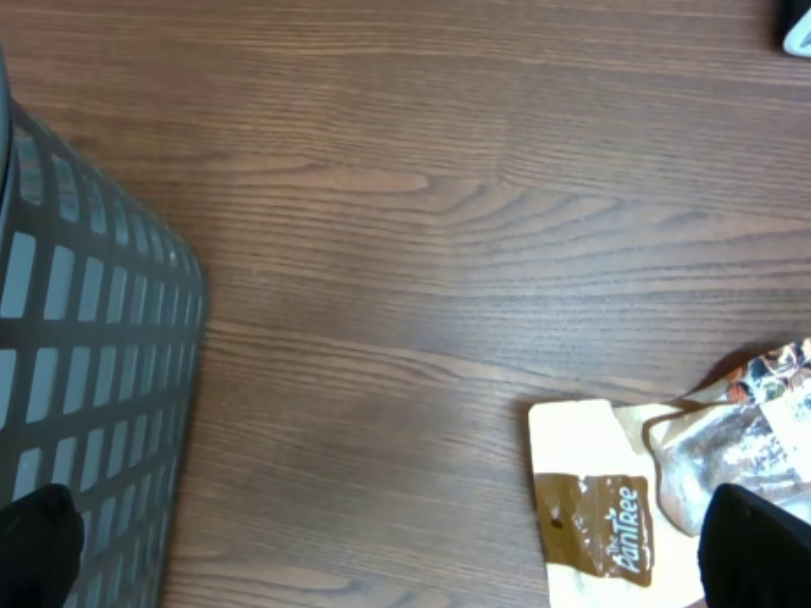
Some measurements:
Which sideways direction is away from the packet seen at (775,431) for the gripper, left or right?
left
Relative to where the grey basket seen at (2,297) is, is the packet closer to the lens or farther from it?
farther
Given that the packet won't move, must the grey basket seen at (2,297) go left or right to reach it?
right
